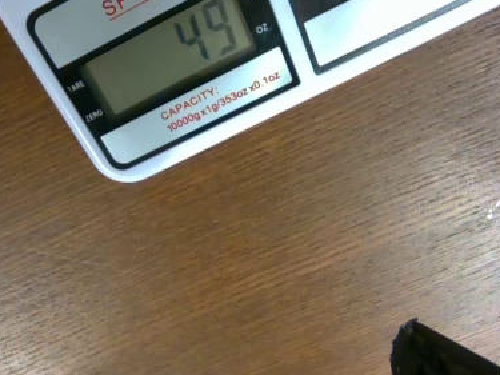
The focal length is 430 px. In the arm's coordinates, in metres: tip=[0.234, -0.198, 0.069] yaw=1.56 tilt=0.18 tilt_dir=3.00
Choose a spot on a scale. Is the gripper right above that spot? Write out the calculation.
Scale: pixel (180, 40)
Spot straight below the gripper: (193, 219)
Gap right in the picture ≈ -0.004 m
Gap up in the picture ≈ 0.066 m
Picture right, in the arm's axes = (cos(yaw), sin(yaw)) = (cos(1.56), sin(1.56)) = (0.011, 1.000)
Picture up, in the arm's axes = (-sin(yaw), cos(yaw)) = (-1.000, 0.011)
Move = gap right × picture right + gap up × picture up = -0.004 × (0.011, 1.000) + 0.066 × (-1.000, 0.011) = (-0.066, -0.003) m
New position = tip + move = (0.234, -0.198) + (-0.066, -0.003) = (0.168, -0.201) m
Distance to move = √((-0.066)² + (-0.003)²) = 0.066 m
Lined up (within 0.02 m)? 0.066 ≥ 0.02, so no
